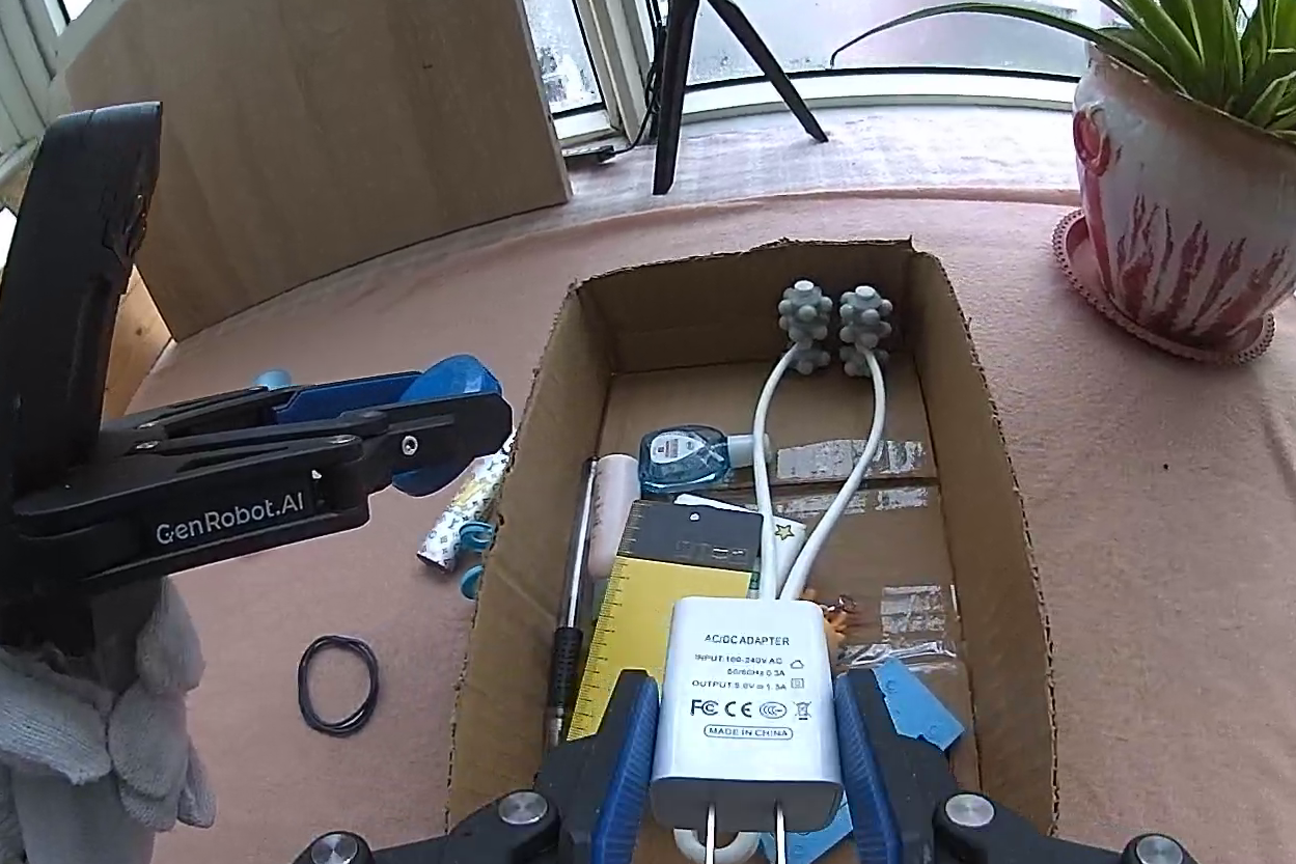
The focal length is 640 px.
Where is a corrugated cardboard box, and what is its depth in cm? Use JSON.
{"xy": [663, 343], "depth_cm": 31.1}
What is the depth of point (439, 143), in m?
0.41
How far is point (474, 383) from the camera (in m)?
0.18
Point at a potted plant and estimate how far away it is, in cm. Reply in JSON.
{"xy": [1216, 165], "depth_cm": 18.3}
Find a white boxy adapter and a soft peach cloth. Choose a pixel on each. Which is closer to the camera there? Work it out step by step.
White boxy adapter: pixel (749, 742), depth ≈ 10.9 cm
Soft peach cloth: pixel (1268, 690), depth ≈ 19.3 cm
Depths: 10.9 < 19.3
Answer: white boxy adapter
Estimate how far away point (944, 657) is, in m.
0.22
